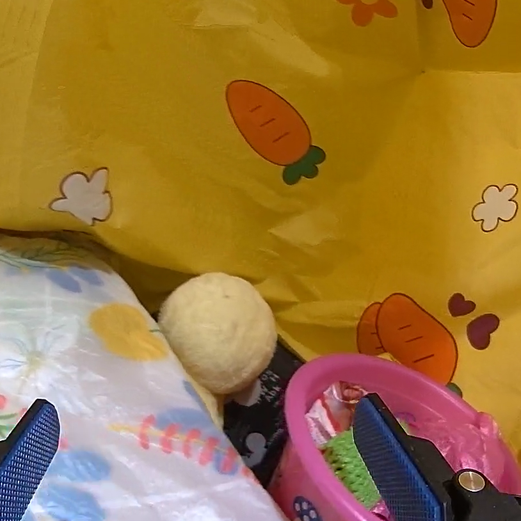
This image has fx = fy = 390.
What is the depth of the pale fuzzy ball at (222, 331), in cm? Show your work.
Real size ~ 13.6 cm
Edges: (184, 283), (257, 375)
Size in the image = sqrt((257 - 184)**2 + (375 - 283)**2) = 117 px
Distance from the camera = focal length * real size / size in the image = 390 * 13.6 / 117 = 45.3 cm
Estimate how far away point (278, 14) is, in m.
0.367
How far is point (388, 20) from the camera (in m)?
0.356
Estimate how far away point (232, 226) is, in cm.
53.3
